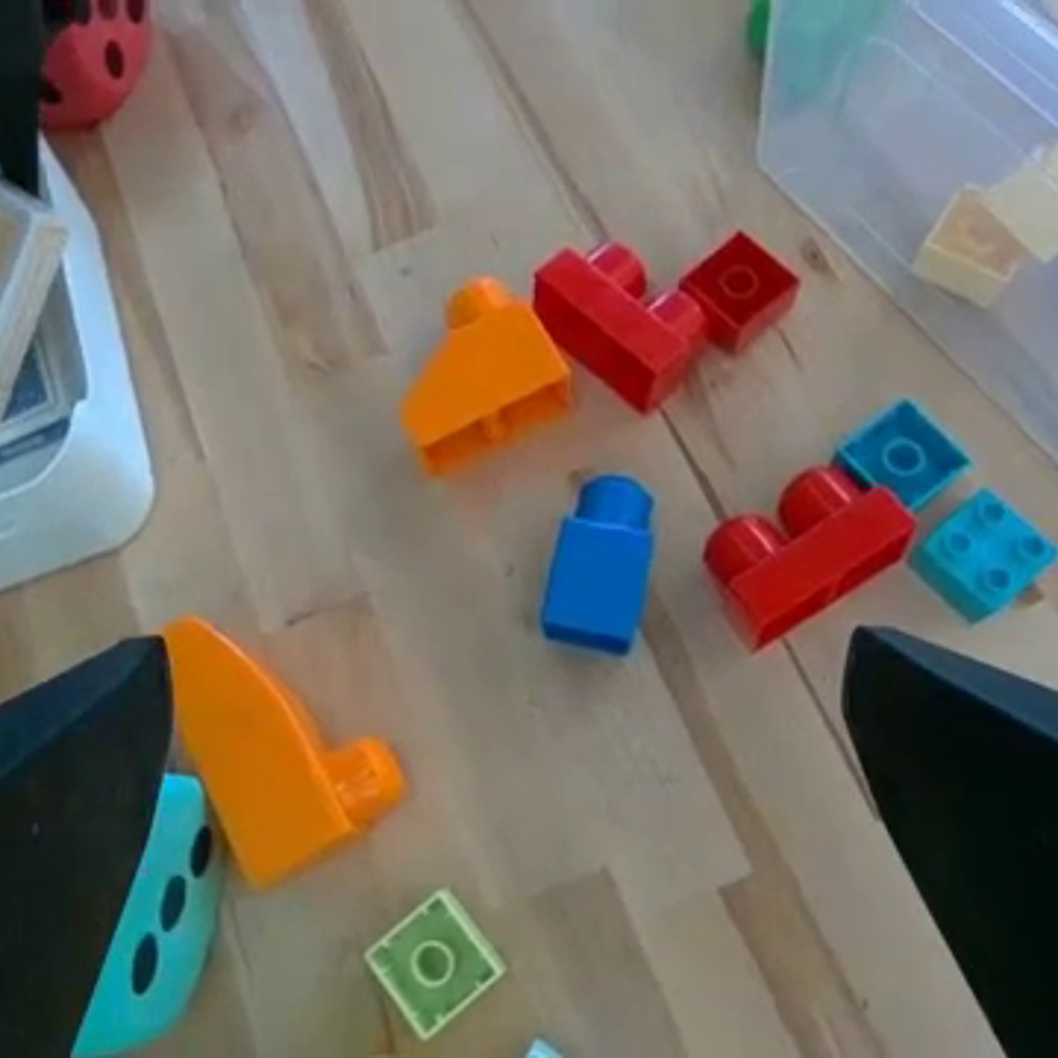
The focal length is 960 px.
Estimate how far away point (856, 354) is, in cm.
36.7
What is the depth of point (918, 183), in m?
0.31
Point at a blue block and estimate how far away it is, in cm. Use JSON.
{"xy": [601, 565], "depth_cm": 32.5}
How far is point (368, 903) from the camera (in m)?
0.33
